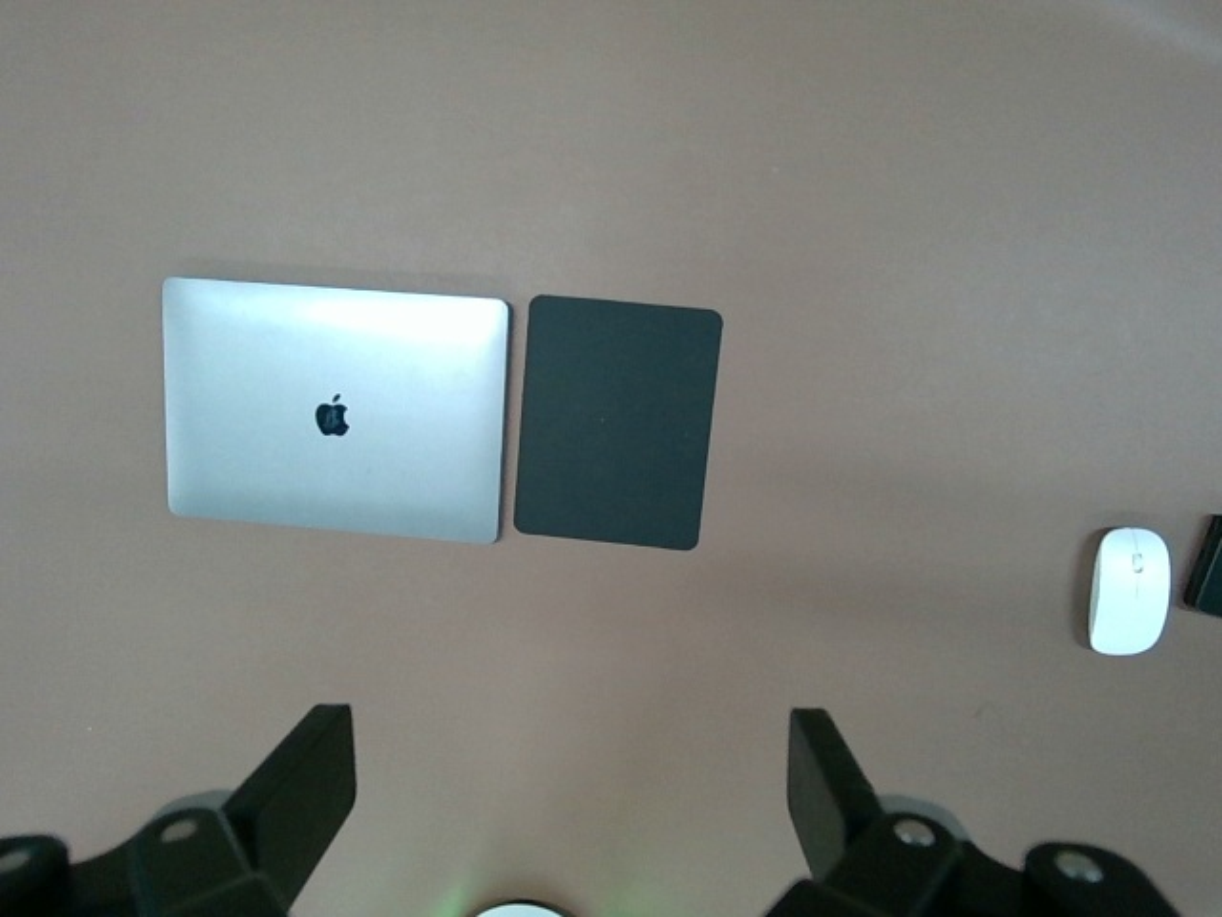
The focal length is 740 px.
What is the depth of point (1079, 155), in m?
0.588
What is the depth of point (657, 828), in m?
0.698
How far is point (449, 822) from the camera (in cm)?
70.9
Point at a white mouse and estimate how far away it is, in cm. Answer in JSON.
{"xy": [1131, 593], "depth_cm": 61.5}
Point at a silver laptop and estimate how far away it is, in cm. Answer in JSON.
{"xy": [329, 409], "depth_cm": 64.3}
